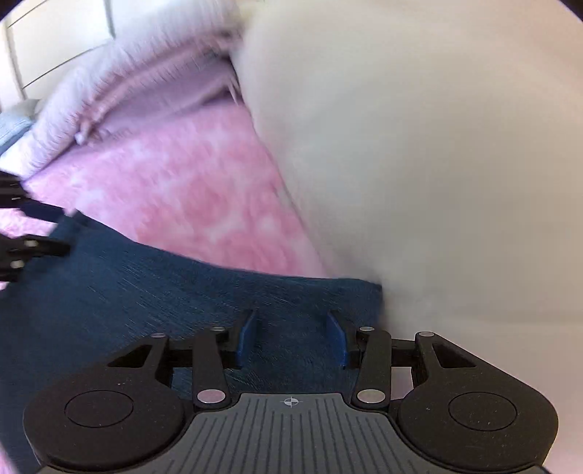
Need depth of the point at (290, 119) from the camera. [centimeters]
37.1 cm
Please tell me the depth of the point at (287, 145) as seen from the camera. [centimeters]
39.2 cm
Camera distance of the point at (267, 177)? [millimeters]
446 mm
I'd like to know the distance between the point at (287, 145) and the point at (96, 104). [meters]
0.454 m
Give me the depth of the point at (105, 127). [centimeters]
46.1 cm
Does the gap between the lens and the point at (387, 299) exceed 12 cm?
yes
